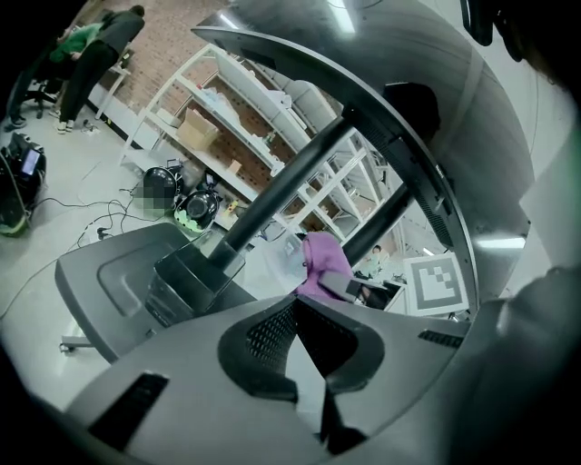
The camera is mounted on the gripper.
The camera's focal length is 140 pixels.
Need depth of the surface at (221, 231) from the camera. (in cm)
Roughly 158.2 cm.

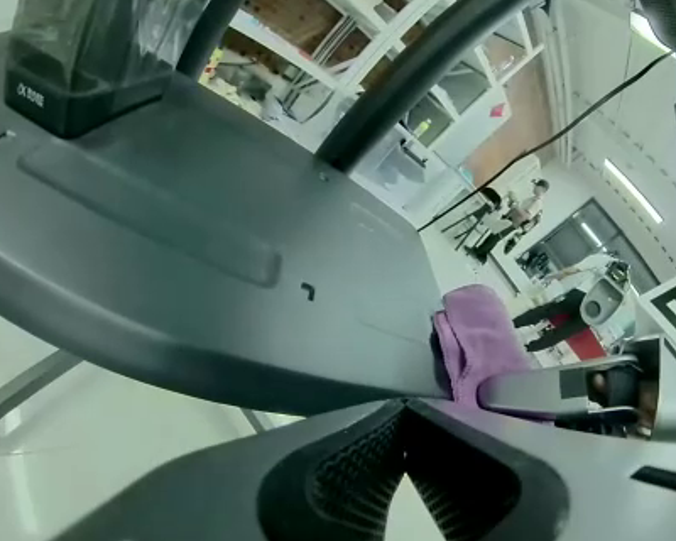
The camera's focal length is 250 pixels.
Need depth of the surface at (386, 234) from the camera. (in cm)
Roughly 25.3 cm.

